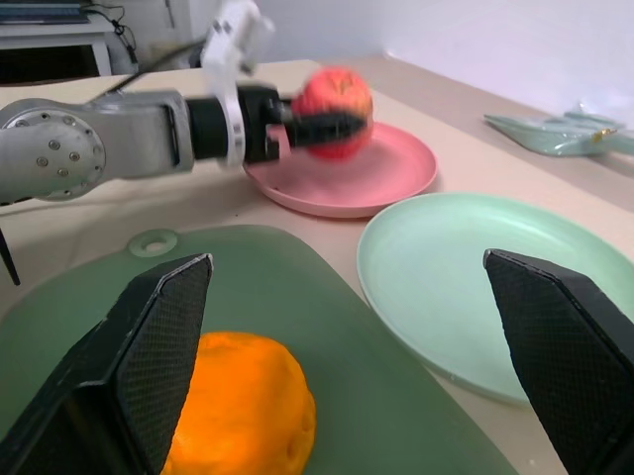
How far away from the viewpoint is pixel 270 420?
0.456 feet

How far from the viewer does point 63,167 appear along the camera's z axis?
0.763 feet

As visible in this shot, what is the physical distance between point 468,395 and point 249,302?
13.9cm

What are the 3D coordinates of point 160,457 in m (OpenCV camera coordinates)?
(-0.027, 0.039, 0.069)

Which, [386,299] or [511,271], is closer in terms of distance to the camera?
[511,271]

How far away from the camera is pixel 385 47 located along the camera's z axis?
0.840m

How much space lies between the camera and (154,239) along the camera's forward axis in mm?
296

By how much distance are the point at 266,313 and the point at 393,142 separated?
264mm

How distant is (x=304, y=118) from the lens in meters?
0.294

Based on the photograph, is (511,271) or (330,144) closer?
(511,271)

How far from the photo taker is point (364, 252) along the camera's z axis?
27.3cm

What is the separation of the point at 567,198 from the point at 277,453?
37.3 cm

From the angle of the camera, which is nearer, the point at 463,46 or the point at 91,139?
the point at 91,139

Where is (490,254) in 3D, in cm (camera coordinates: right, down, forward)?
(4.3, 0.4, 9.5)

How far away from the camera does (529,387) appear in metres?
0.080

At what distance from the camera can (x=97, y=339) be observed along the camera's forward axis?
2.43 inches

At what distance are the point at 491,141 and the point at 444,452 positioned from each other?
410 millimetres

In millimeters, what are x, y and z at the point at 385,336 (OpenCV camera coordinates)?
(43, 61, 237)

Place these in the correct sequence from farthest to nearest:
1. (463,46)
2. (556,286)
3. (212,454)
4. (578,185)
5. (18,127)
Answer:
(463,46)
(578,185)
(18,127)
(212,454)
(556,286)

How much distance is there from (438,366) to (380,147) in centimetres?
27.4

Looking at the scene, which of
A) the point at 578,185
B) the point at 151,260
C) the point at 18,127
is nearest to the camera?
the point at 18,127

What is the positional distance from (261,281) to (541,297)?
0.211m

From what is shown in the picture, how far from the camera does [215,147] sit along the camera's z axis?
28.3 cm
